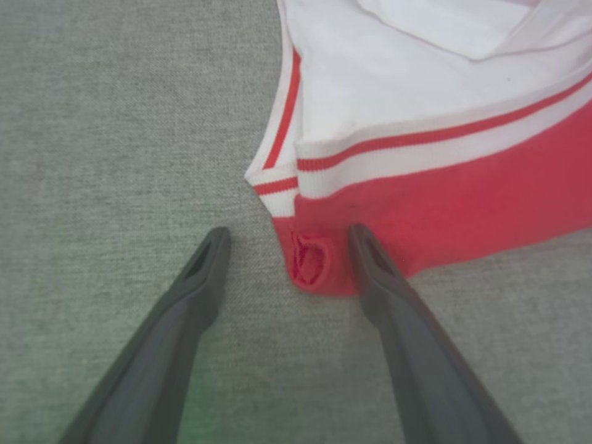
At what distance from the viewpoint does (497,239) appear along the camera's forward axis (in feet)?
0.336

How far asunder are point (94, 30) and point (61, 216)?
8.1cm

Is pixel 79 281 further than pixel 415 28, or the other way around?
pixel 415 28

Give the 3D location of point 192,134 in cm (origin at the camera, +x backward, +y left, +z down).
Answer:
(-10.9, 3.7, -3.2)

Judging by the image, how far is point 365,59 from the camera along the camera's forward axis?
115mm

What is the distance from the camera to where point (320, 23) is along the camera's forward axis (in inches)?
4.68

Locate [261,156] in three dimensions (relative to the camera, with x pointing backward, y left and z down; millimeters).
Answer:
(-107, 12, -23)

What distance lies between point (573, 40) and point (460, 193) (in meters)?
0.093

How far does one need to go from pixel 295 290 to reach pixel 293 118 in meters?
0.061

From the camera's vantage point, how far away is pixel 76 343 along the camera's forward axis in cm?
9.2

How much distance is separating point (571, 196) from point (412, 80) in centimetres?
7.3

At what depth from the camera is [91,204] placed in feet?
0.334

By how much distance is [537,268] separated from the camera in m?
0.101

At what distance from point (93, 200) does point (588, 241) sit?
0.578 feet

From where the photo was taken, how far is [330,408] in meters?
0.091

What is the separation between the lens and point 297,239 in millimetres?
99

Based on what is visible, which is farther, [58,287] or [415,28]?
[415,28]

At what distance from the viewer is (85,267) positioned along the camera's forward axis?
9.7 centimetres

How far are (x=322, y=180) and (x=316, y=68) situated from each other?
4.6cm

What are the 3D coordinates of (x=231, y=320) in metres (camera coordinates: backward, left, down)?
(-0.095, 0.020, 0.031)

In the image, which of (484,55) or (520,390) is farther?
(484,55)
